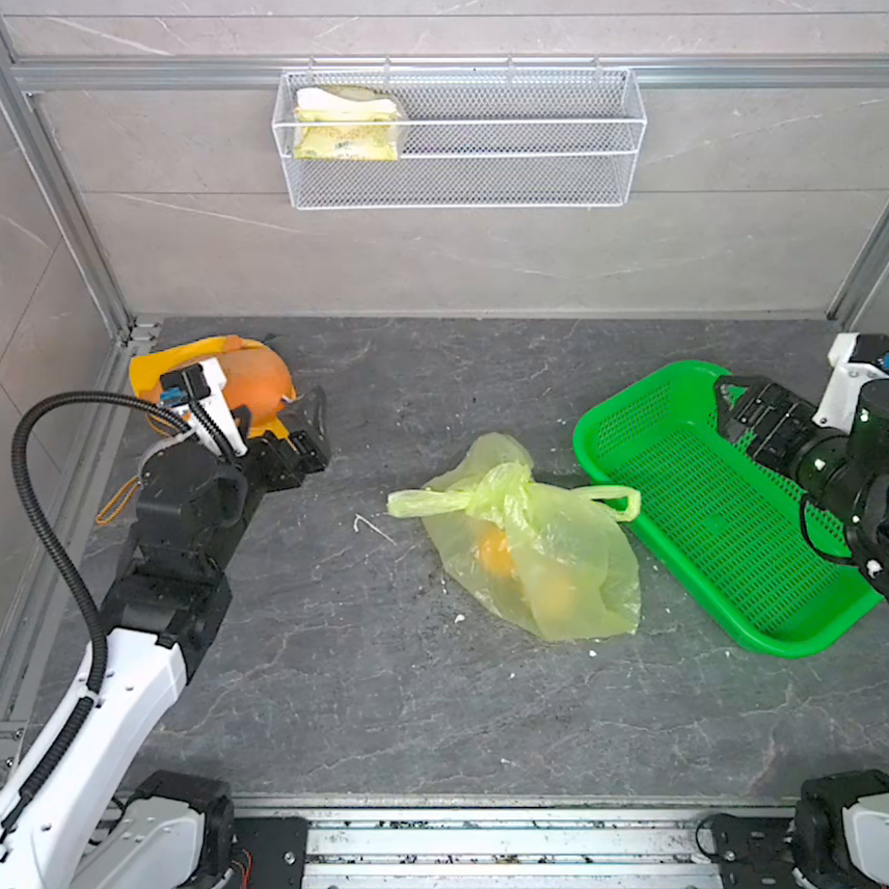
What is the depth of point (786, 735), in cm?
83.2
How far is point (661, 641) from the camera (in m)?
0.898
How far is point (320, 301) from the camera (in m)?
1.252
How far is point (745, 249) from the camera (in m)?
1.167
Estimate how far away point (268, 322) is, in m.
1.238
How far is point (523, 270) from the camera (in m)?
1.201
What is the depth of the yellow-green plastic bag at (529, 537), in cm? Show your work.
Opposite edges: (418, 489), (640, 585)
Physical size ≈ 28.5 cm
Size in the image = sqrt((640 - 418)^2 + (585 - 489)^2) = 242 px
Focal length ≈ 760 px
Depth = focal length * physical size / size in the image = 760 * 28.5 / 242 = 89.5 cm
